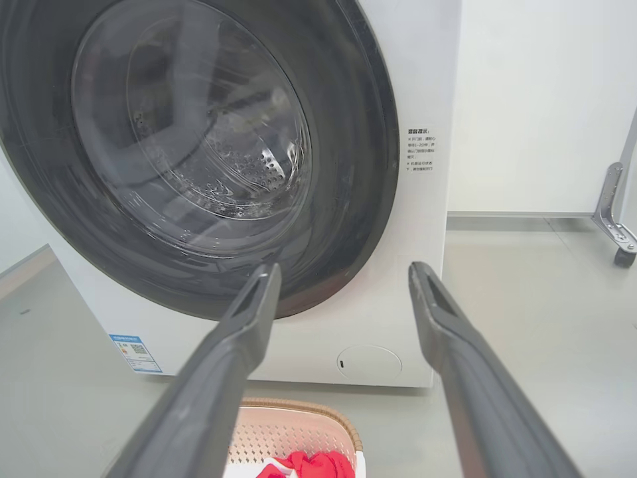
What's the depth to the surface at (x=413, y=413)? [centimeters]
~56.4cm
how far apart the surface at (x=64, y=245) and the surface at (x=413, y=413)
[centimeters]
~65.9cm
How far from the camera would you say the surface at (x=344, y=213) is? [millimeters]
~408mm
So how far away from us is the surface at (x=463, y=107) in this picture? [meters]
~0.886m
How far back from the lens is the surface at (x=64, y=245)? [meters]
~0.557m
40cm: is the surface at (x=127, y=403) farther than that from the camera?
Yes
